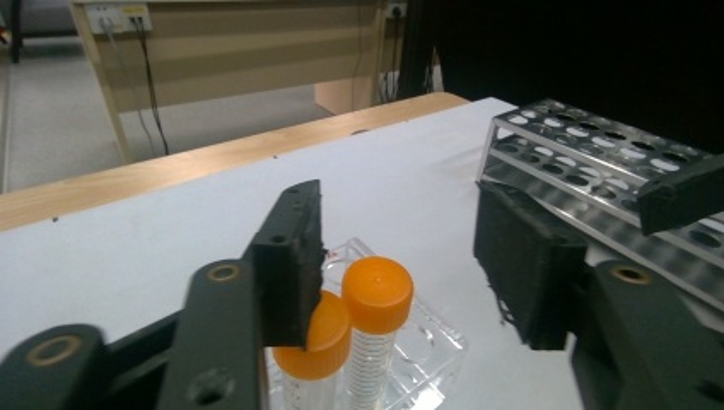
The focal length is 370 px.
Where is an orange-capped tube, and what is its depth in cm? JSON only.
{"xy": [309, 366], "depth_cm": 7.8}
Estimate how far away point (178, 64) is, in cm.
132.3
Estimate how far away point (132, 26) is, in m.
1.194
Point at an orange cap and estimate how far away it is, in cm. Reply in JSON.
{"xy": [378, 291], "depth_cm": 10.3}
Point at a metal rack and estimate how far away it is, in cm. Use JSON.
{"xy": [581, 159], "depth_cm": 29.3}
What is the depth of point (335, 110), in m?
2.096
